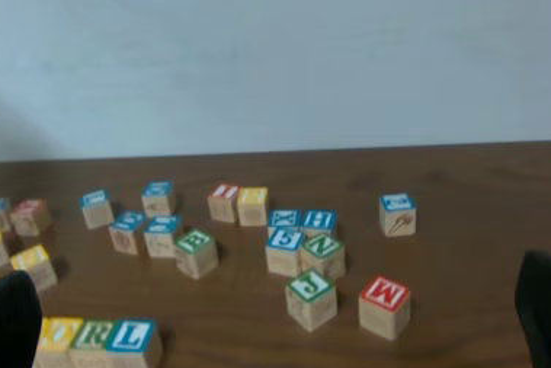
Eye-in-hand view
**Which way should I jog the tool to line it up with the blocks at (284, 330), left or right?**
right

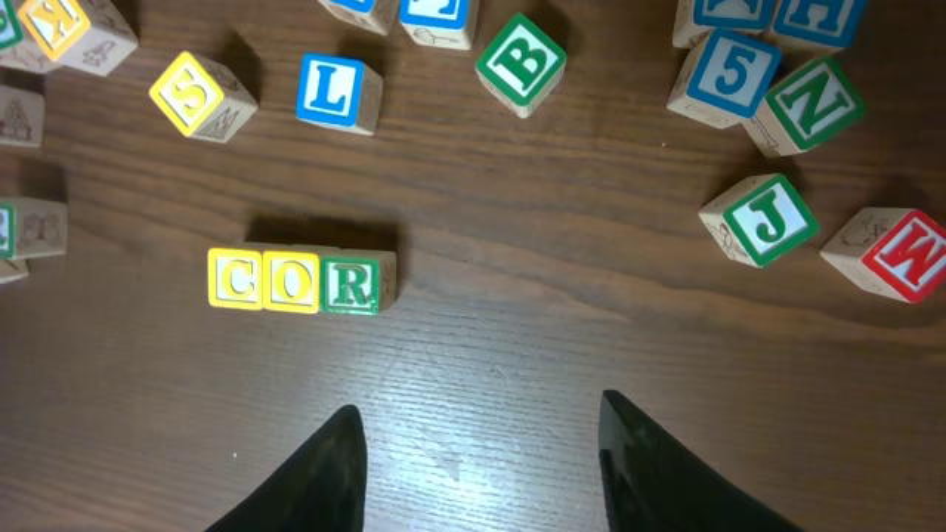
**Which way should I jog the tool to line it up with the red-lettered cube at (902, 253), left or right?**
right

